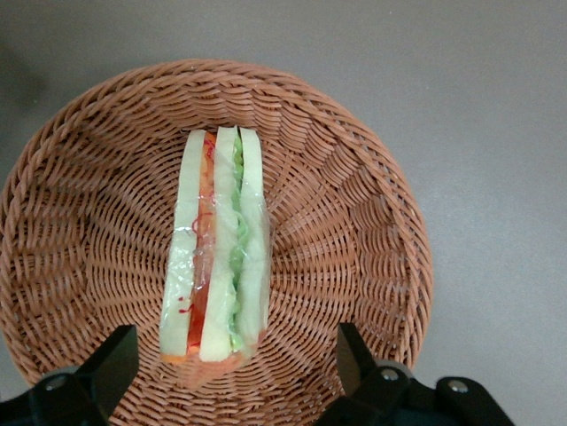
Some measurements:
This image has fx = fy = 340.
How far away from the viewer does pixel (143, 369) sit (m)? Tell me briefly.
Measured from the camera, pixel (143, 369) is 0.280 m away.
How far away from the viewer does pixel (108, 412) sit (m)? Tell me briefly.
Measured from the camera, pixel (108, 412) is 0.118 m away.
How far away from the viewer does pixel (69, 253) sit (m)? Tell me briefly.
Measured from the camera, pixel (69, 253) is 0.262 m away.
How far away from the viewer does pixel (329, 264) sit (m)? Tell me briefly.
Measured from the camera, pixel (329, 264) is 0.260 m away.
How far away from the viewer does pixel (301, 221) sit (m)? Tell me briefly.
Measured from the camera, pixel (301, 221) is 0.254 m away.
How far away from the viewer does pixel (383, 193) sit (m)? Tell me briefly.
Measured from the camera, pixel (383, 193) is 0.213 m away.
